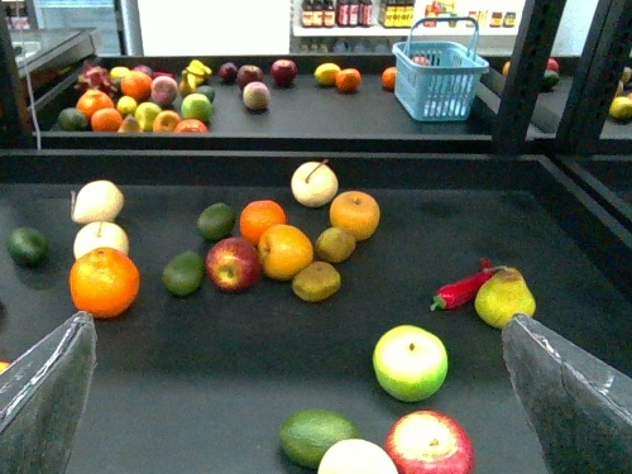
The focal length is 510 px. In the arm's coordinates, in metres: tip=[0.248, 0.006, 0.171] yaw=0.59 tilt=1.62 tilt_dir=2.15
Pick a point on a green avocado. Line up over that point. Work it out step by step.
Green avocado: pixel (317, 436)
Spot straight below the gripper: below the picture
Offset right in the picture ≈ 0.045 m
Offset up in the picture ≈ 0.267 m
Picture right, in the arm's axes = (cos(yaw), sin(yaw)) = (cos(0.59), sin(0.59)) = (0.831, 0.556)
Picture up, in the arm's axes = (-sin(yaw), cos(yaw)) = (-0.556, 0.831)
Move = offset right · picture right + offset up · picture up = 0.045 · (0.831, 0.556) + 0.267 · (-0.556, 0.831) = (-0.111, 0.247) m
Target = tip + move = (0.248, 0.006) + (-0.111, 0.247) = (0.137, 0.253) m
Distance to move = √((-0.111)² + 0.247²) = 0.271 m
Already lined up (within 0.02 m)? 0.271 ≥ 0.02, so no
